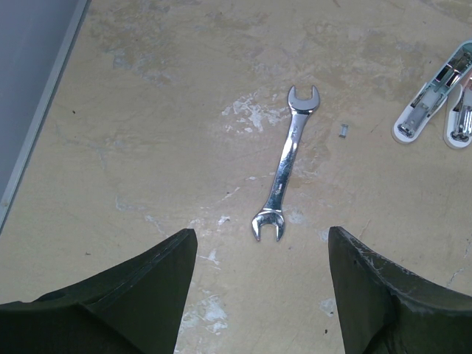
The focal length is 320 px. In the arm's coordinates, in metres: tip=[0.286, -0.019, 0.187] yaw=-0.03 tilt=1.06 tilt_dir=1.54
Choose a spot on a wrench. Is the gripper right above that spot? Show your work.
Wrench: at (268, 217)
Going straight down, the gripper lands at: (269, 244)
Offset right in the picture ≈ -0.001 m
Offset up in the picture ≈ 0.027 m
Picture right, in the arm's axes = (cos(yaw), sin(yaw)) = (cos(-0.03), sin(-0.03)) = (1.000, -0.030)
Picture up, in the arm's axes = (-sin(yaw), cos(yaw)) = (0.030, 1.000)
Move = offset right × picture right + offset up × picture up = -0.001 × (1.000, -0.030) + 0.027 × (0.030, 1.000) = (0.000, 0.027) m
New position = tip + move = (0.286, -0.019) + (0.000, 0.027) = (0.286, 0.008) m
Distance to move = √(0.000² + 0.027²) = 0.027 m
Lined up (within 0.02 m)? 0.027 ≥ 0.02, so no
